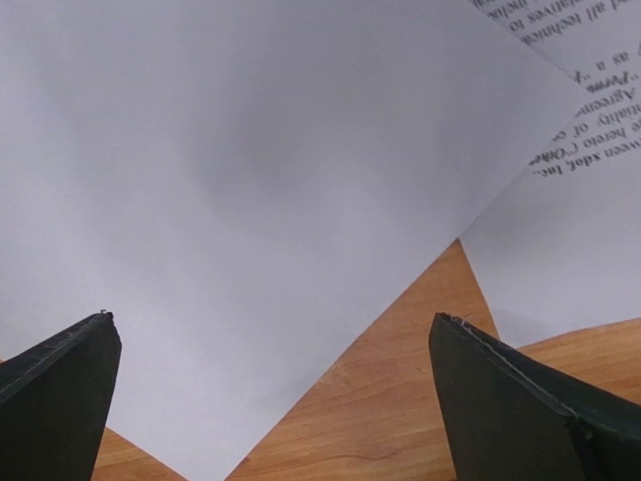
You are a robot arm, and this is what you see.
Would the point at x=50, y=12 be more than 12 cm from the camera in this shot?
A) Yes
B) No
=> A)
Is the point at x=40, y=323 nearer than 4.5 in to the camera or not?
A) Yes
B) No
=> B)
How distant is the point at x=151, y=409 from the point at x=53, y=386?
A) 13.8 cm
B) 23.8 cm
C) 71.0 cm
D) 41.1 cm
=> A)
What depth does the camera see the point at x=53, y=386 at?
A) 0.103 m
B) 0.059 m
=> A)
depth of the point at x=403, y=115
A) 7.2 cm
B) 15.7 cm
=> B)
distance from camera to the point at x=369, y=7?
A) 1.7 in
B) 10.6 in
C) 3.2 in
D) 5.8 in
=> D)
